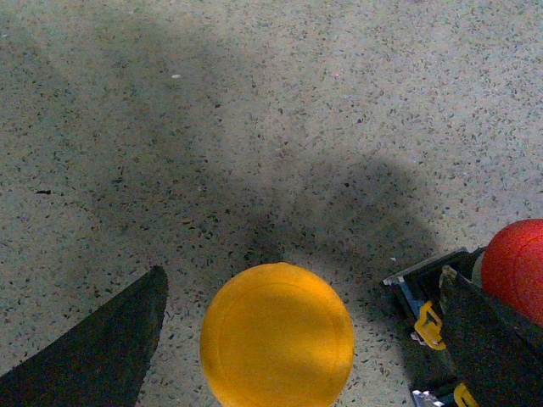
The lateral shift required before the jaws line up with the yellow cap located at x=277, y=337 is 7 mm left.
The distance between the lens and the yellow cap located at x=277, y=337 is 77 mm.
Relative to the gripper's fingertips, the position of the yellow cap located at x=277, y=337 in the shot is lower.
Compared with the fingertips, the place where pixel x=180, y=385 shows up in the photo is lower.
